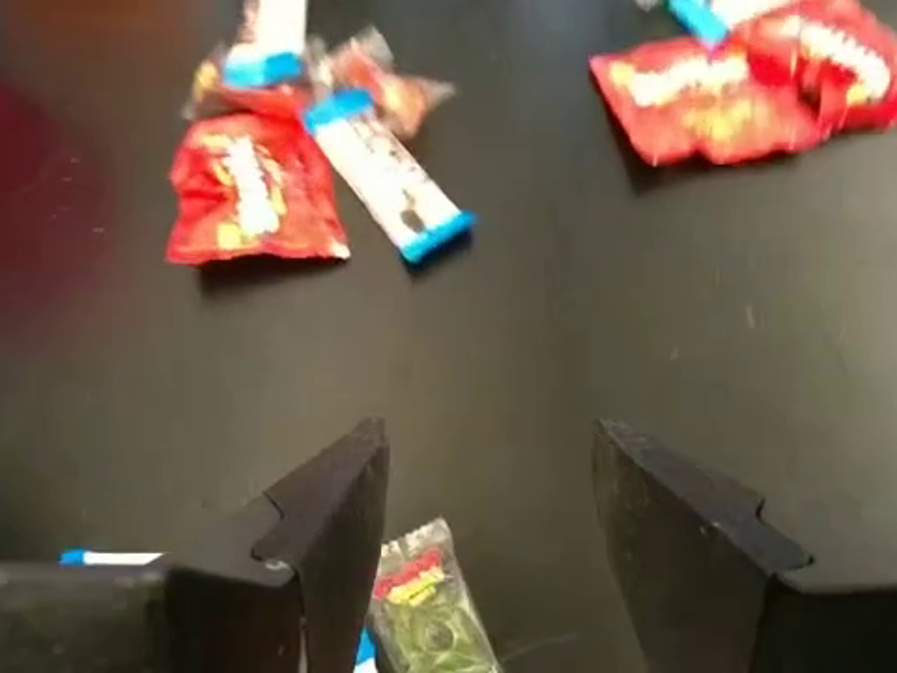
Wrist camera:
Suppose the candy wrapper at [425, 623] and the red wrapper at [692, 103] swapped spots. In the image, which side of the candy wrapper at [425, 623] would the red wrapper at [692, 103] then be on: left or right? Left
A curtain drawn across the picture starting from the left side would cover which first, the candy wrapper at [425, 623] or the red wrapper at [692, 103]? The candy wrapper
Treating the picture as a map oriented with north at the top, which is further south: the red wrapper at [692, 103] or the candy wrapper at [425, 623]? The candy wrapper
